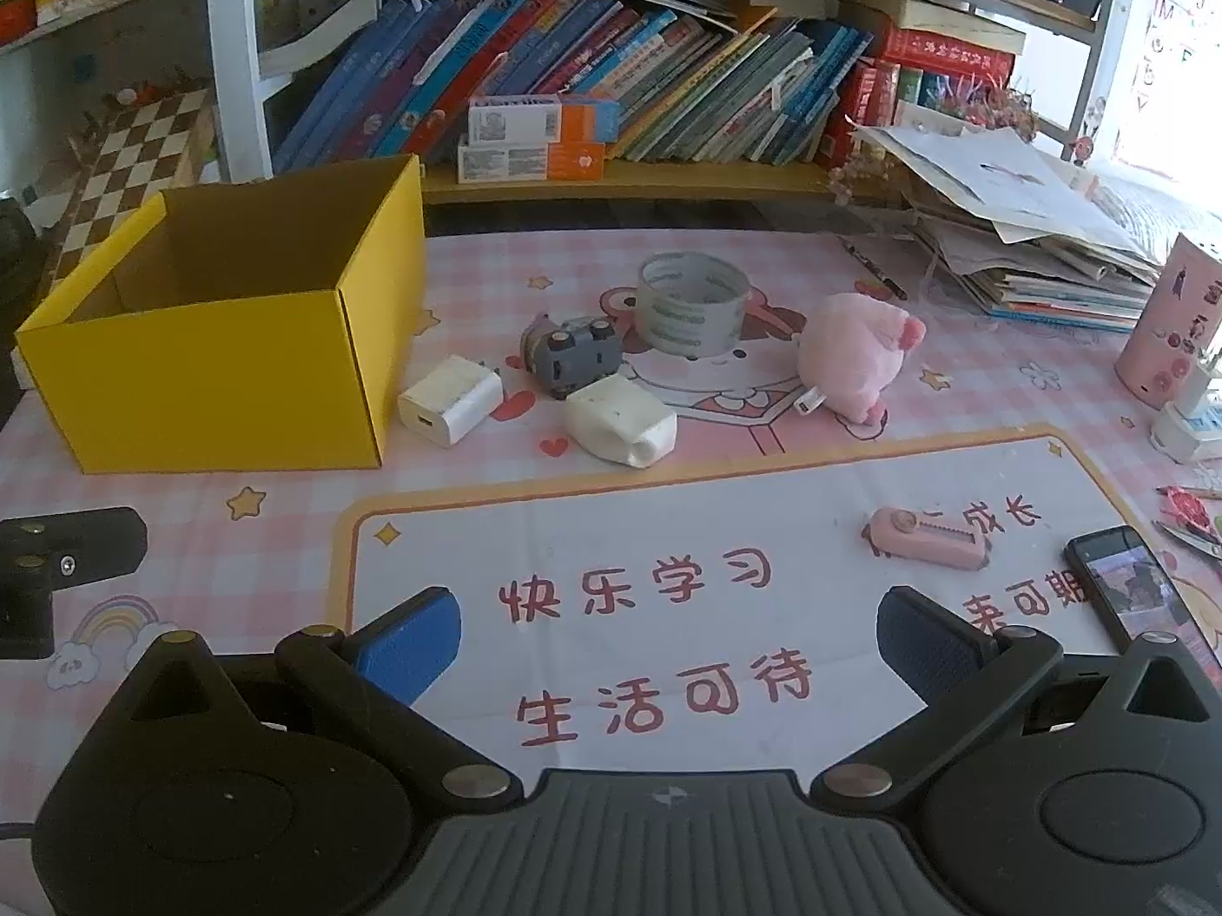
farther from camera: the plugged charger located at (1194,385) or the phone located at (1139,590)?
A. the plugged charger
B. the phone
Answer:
A. the plugged charger
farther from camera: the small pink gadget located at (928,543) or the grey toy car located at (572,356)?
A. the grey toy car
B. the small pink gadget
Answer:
A. the grey toy car
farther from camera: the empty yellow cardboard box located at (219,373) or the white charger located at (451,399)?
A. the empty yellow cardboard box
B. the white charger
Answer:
B. the white charger
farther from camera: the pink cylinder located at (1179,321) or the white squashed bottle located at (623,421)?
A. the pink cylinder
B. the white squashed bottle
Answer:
A. the pink cylinder
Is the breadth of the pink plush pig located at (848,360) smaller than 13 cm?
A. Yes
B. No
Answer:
A. Yes
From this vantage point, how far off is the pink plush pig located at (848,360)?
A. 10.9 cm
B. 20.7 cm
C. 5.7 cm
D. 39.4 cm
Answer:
D. 39.4 cm
